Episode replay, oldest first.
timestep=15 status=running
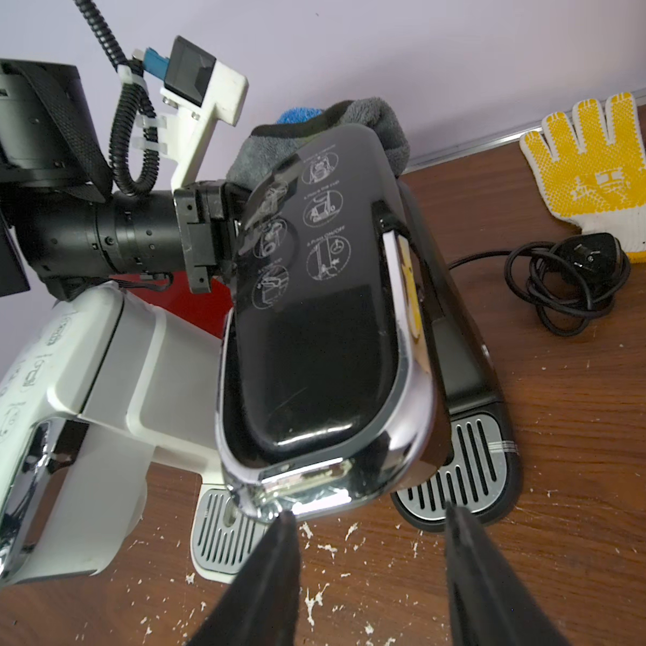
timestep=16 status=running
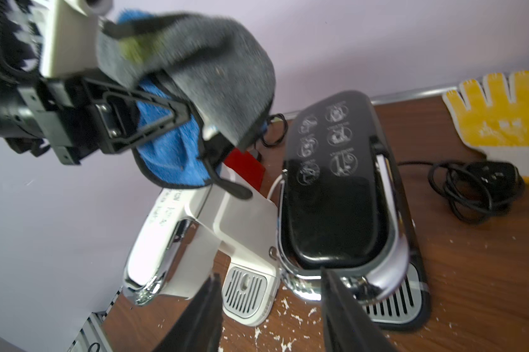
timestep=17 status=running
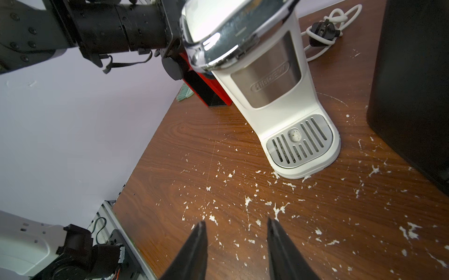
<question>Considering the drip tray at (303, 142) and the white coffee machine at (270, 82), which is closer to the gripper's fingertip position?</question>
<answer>white coffee machine</answer>
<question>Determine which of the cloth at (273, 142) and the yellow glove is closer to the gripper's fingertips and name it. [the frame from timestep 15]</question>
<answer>cloth</answer>
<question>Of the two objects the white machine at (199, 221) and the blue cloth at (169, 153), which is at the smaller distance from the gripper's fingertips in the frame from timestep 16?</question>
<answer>blue cloth</answer>
